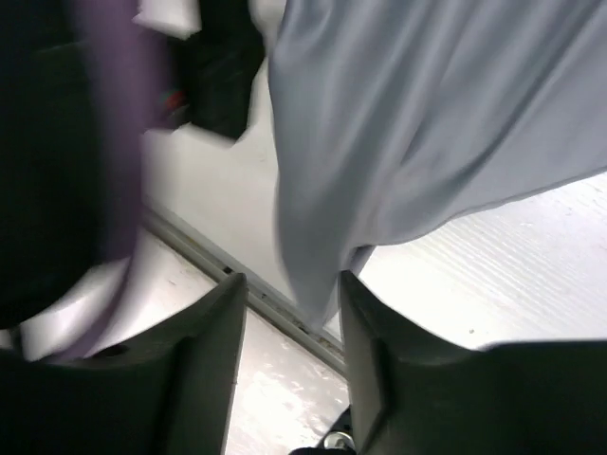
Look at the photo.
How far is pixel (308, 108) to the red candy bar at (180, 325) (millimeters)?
not in frame
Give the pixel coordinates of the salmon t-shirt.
not found
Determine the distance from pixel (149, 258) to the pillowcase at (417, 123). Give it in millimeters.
291 millimeters
